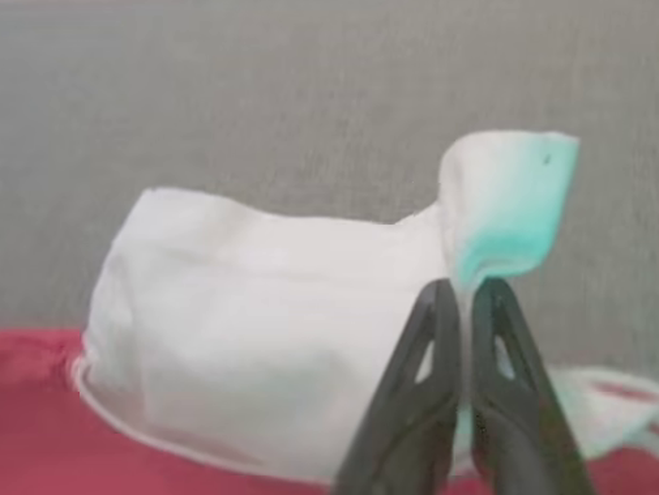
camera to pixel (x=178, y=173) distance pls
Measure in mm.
294 mm.
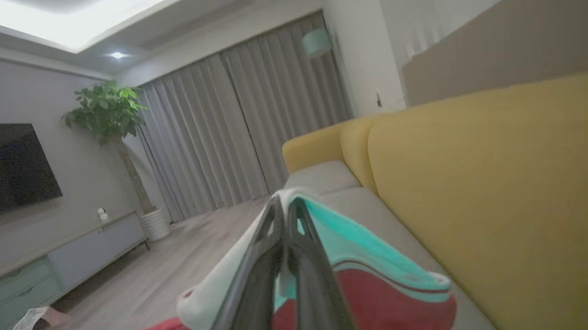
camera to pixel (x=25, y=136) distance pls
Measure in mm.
2079 mm.
